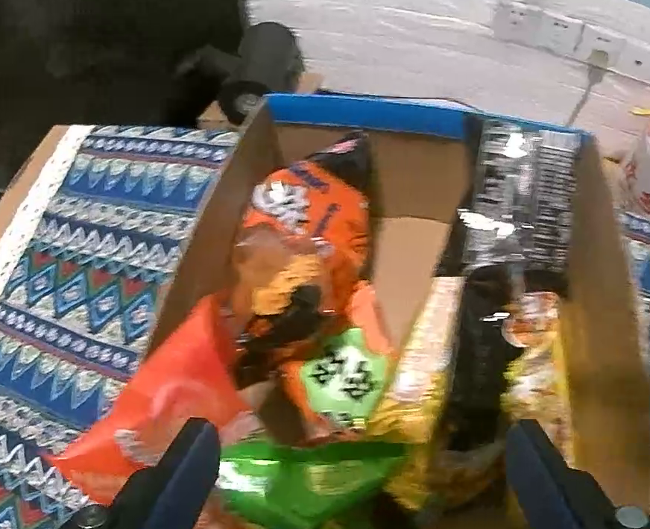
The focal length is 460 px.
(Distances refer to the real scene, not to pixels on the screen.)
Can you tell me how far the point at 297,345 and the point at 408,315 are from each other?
0.092 m

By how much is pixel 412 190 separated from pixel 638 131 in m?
0.795

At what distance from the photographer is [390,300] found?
32.7 cm

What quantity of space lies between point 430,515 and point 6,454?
0.297m

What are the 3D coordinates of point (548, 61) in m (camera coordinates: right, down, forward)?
(0.429, -0.411, 0.764)

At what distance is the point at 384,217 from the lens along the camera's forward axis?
14.45 inches

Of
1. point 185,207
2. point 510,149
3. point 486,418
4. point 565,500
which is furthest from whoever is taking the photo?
point 185,207

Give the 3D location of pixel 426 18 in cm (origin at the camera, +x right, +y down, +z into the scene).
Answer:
(18.7, -48.3, 78.4)

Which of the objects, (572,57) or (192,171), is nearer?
(192,171)

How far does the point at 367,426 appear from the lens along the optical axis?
0.672 feet

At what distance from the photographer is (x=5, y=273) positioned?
1.172 feet

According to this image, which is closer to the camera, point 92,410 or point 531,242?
point 531,242

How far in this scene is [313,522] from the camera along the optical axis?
15.5 cm

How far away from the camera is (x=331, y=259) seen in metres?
0.268

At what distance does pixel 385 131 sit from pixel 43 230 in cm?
32.9

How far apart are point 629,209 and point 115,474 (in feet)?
3.188

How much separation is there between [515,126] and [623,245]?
0.094m

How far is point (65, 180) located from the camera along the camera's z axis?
1.360 ft

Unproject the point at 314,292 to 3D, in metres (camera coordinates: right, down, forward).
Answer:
(-0.005, 0.013, 0.220)

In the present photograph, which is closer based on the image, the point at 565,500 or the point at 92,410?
the point at 565,500

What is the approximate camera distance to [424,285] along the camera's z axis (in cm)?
33.2

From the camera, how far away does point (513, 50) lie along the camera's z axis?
774mm

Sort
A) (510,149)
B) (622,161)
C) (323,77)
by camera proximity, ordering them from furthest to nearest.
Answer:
(323,77) → (622,161) → (510,149)
